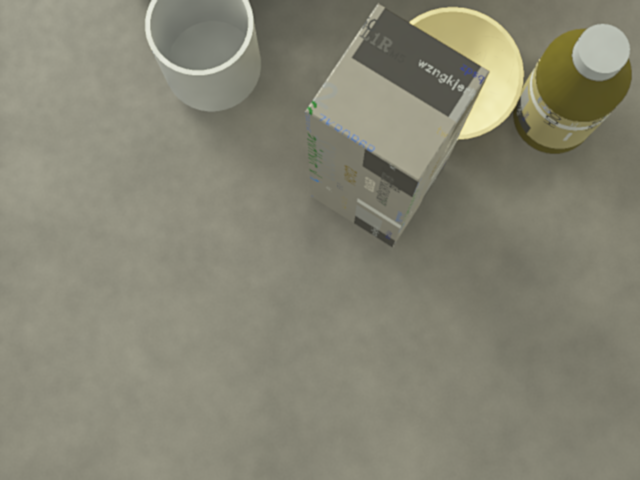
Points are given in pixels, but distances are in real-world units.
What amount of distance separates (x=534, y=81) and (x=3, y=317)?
1.283 ft

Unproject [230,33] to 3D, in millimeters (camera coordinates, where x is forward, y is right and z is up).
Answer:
(705, -65, 149)

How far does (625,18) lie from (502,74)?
10.5 centimetres

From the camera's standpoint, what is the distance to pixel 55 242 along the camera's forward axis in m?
0.683

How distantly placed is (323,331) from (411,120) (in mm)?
222

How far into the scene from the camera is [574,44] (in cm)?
58.8

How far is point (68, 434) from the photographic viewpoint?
66.0cm

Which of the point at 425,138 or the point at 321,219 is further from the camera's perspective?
the point at 321,219

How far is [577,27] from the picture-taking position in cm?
70.8

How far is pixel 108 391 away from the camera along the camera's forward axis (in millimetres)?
665

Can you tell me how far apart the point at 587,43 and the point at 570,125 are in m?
0.069

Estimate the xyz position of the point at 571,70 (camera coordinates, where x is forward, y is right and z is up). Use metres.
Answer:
(0.586, 0.151, 0.102)

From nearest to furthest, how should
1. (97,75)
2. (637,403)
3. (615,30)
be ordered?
(615,30) → (637,403) → (97,75)

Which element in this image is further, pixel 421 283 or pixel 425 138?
pixel 421 283

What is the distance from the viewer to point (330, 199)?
657 mm

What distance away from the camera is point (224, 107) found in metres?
0.694

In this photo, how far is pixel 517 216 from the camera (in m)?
0.684
